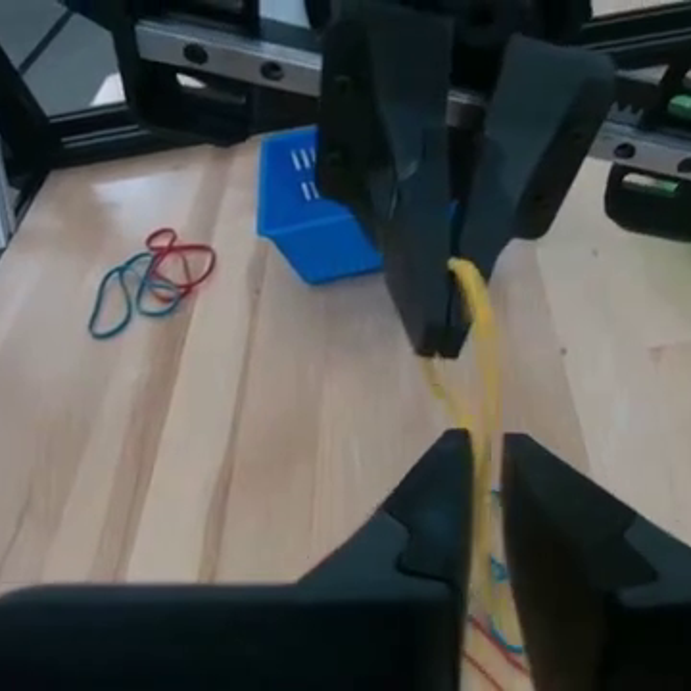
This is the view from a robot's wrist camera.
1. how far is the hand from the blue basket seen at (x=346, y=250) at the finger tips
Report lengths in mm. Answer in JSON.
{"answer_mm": 307}
